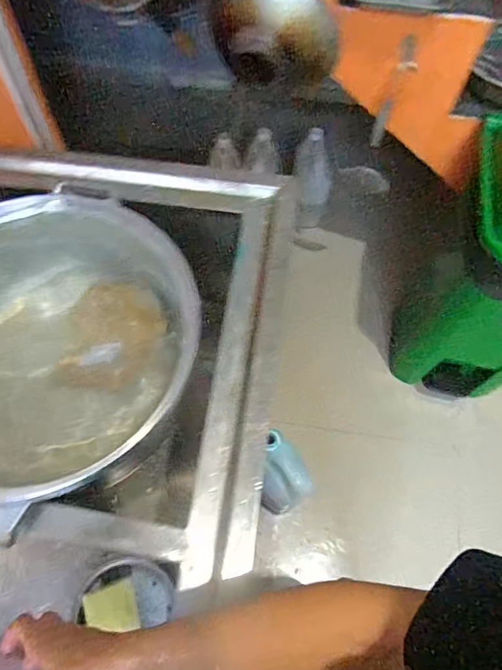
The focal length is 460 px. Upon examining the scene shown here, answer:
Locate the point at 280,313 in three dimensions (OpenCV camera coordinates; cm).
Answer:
(11.4, -7.9, 182.4)

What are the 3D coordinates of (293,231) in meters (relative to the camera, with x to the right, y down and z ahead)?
(0.149, -0.371, 1.695)

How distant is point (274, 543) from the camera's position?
1387mm

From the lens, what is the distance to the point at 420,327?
57.90 inches

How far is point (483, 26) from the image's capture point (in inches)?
35.13

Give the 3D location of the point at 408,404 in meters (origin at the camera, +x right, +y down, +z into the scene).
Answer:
(0.529, 0.240, 1.581)

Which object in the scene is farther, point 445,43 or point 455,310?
point 455,310

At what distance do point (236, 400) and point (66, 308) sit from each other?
1.143 ft

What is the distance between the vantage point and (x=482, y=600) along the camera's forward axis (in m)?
0.315

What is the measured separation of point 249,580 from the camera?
51.0cm

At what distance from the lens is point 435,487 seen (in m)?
1.538

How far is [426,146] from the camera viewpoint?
1165mm

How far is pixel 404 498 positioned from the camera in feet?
5.336

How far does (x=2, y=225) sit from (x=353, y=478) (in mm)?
1512

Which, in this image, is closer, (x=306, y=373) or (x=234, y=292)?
(x=234, y=292)

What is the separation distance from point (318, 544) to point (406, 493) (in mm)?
482

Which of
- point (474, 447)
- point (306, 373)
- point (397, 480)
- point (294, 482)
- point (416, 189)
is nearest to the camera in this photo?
point (294, 482)

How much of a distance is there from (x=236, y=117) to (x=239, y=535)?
1.350m

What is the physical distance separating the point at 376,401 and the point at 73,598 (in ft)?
4.015

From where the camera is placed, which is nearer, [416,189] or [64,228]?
[64,228]

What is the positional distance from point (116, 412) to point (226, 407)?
22.5cm

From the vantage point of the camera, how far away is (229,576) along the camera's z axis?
1.671ft

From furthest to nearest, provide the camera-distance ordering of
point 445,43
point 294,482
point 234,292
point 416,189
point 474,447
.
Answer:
point 474,447 > point 416,189 > point 294,482 > point 445,43 > point 234,292
